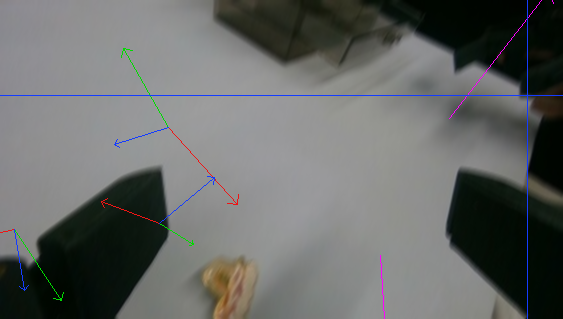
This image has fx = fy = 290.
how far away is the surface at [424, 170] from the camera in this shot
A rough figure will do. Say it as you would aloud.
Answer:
Twenty-eight centimetres
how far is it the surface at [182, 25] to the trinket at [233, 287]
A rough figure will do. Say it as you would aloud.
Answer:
Thirty-two centimetres
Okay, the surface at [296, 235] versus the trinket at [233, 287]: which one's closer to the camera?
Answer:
The trinket at [233, 287]
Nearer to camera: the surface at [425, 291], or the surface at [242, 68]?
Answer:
The surface at [425, 291]
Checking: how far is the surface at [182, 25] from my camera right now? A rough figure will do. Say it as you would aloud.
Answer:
Thirty-six centimetres
